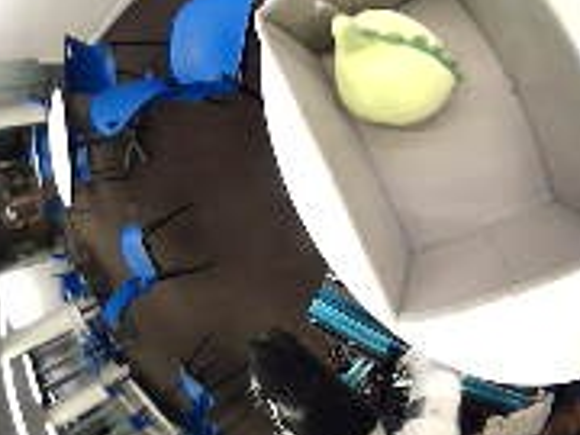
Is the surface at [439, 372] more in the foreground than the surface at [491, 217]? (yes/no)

no

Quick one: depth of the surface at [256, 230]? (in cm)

160.5

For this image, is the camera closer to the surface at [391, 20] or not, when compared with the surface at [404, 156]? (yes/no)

yes

